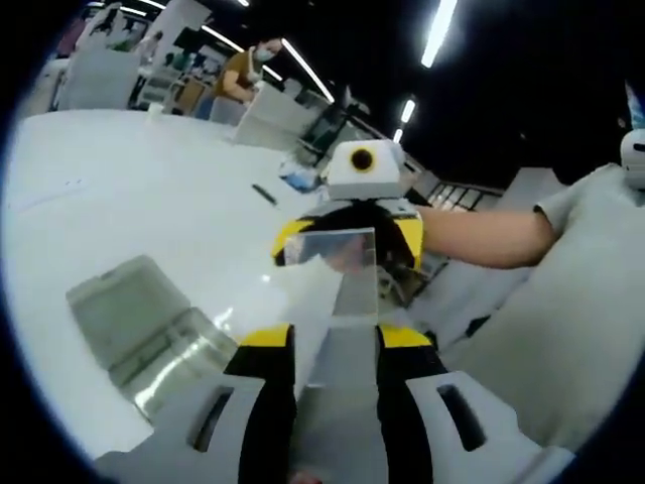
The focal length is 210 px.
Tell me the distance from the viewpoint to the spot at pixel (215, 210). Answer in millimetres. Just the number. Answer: 486
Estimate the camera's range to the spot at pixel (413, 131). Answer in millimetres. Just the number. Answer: 5370
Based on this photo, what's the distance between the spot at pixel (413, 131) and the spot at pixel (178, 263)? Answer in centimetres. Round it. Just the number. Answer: 647
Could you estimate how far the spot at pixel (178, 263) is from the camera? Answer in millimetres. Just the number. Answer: 302
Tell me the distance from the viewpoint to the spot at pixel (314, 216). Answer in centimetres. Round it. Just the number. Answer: 18
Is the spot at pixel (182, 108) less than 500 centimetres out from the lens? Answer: yes
